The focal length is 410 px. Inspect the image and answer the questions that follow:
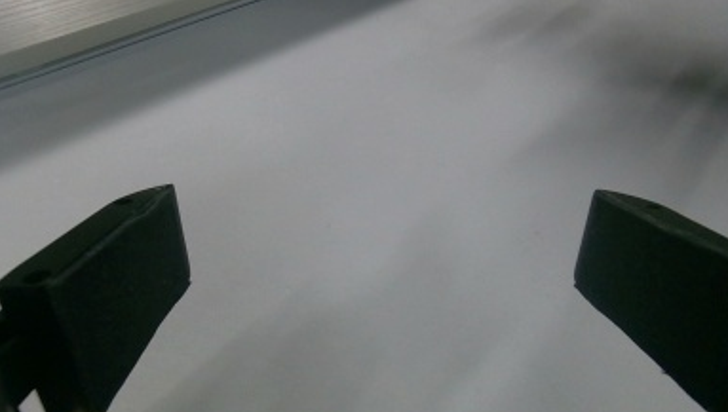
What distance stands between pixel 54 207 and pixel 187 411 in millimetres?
90

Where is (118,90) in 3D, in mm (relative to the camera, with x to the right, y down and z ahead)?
(-111, -52, 183)

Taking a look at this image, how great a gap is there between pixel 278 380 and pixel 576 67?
0.797 feet

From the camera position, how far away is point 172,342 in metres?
0.124

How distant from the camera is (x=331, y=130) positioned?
189 mm

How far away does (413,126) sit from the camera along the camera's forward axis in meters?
0.200

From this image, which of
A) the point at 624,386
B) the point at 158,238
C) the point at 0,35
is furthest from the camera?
the point at 0,35

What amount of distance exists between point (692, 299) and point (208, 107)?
18.2 cm

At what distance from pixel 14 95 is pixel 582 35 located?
318mm

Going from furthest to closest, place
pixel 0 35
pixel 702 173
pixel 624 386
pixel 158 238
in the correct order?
1. pixel 702 173
2. pixel 0 35
3. pixel 624 386
4. pixel 158 238

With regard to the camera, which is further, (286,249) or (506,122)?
(506,122)

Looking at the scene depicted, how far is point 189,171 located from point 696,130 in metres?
0.267

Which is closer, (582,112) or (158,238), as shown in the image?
(158,238)

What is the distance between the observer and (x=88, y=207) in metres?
0.147

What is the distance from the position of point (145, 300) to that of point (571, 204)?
17.3 cm

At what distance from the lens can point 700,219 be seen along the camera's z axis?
0.192m

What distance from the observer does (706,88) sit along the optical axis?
0.859ft

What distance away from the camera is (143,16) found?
0.195m

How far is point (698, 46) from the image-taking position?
0.953 ft

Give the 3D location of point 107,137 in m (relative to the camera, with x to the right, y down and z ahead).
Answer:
(-0.106, -0.028, 0.167)

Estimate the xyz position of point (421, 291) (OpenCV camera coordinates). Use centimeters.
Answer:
(2.0, 3.1, 14.8)

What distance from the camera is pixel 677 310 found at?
0.229 ft
